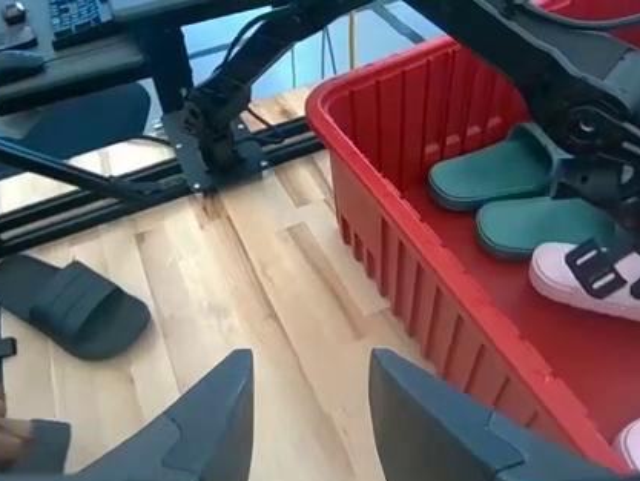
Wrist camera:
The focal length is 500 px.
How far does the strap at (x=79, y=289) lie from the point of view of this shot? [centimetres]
60.7 centimeters
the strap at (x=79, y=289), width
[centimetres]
9.3 centimeters
